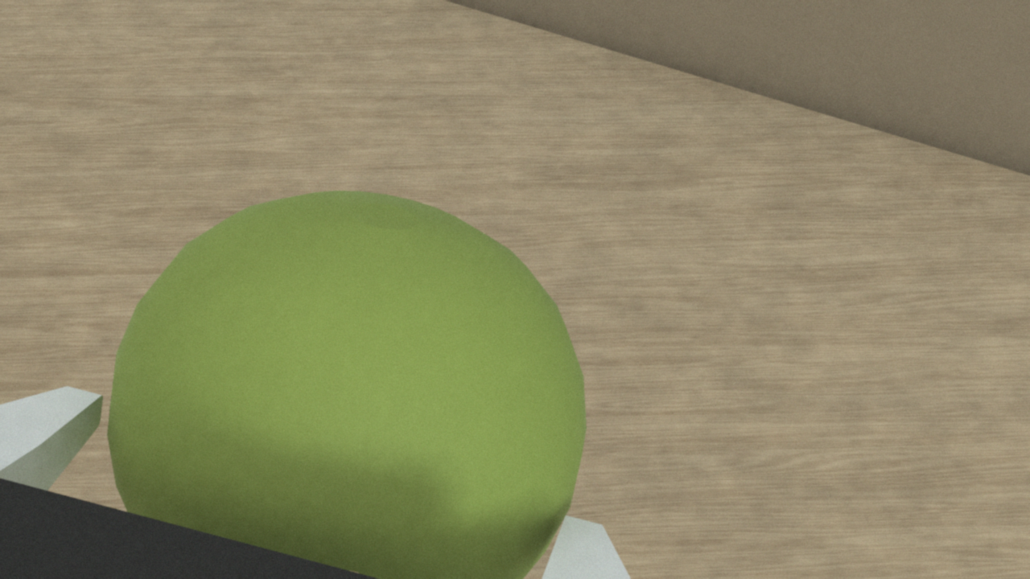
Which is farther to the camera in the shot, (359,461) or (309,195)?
(309,195)

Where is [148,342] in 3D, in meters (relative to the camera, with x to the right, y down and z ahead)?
(-0.057, 0.008, 0.294)

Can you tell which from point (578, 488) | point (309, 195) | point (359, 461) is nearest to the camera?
point (359, 461)

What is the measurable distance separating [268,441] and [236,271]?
0.095 feet

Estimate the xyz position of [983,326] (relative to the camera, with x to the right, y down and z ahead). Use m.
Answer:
(0.553, 0.044, 2.209)

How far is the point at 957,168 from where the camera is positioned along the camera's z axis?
2.505 metres

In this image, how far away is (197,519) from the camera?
0.935 feet

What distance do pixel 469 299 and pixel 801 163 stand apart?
2.260 metres

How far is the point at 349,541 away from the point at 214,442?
0.082 feet

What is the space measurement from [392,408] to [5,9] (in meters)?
2.723

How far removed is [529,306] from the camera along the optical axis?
30.0 cm

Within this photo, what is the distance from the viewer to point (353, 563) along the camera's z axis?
0.282 metres

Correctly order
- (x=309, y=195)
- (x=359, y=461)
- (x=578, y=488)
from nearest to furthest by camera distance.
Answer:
(x=359, y=461), (x=309, y=195), (x=578, y=488)

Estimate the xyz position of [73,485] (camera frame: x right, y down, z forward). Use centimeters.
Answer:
(-46.1, 20.5, 195.7)

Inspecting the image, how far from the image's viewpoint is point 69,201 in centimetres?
241.0

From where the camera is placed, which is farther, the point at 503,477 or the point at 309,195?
the point at 309,195

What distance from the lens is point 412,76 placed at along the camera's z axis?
269.6 cm

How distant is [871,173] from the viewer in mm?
2492

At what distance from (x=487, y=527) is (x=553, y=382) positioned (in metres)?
0.026

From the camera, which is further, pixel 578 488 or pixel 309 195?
pixel 578 488

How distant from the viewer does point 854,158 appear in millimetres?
2524

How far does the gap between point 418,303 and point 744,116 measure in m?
2.364

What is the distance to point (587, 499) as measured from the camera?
76.72 inches
